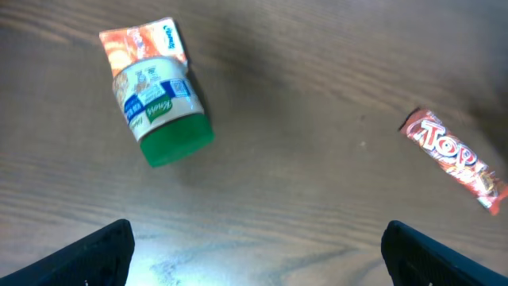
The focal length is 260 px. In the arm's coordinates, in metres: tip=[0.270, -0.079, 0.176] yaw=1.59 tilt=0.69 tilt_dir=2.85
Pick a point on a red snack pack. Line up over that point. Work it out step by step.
Red snack pack: at (424, 129)
Spot straight below the gripper: (210, 208)
Gap right in the image ≈ 0.273 m
Gap up in the image ≈ 0.101 m
Image right, in the arm's axes = (cos(yaw), sin(yaw)) = (cos(1.59), sin(1.59)) = (-0.019, 1.000)
Image up, in the arm's axes = (-sin(yaw), cos(yaw)) = (-1.000, -0.019)
Move = gap right × image right + gap up × image up = 0.273 × (-0.019, 1.000) + 0.101 × (-1.000, -0.019) = (-0.106, 0.271) m
New position = tip + move = (0.270, -0.079) + (-0.106, 0.271) = (0.164, 0.192) m
Length of the move = √((-0.106)² + 0.271²) = 0.291 m
Already lined up (within 0.02 m)? 0.291 ≥ 0.02, so no
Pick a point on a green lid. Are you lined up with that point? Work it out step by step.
Green lid: at (177, 139)
Spot straight below the gripper: (210, 208)
Gap right in the image ≈ -0.035 m
Gap up in the image ≈ 0.059 m
Image right, in the arm's axes = (cos(yaw), sin(yaw)) = (cos(1.59), sin(1.59)) = (-0.019, 1.000)
Image up, in the arm's axes = (-sin(yaw), cos(yaw)) = (-1.000, -0.019)
Move = gap right × image right + gap up × image up = -0.035 × (-0.019, 1.000) + 0.059 × (-1.000, -0.019) = (-0.058, -0.036) m
New position = tip + move = (0.270, -0.079) + (-0.058, -0.036) = (0.212, -0.115) m
Length of the move = √((-0.058)² + (-0.036)²) = 0.068 m
Lined up (within 0.02 m)? 0.068 ≥ 0.02, so no
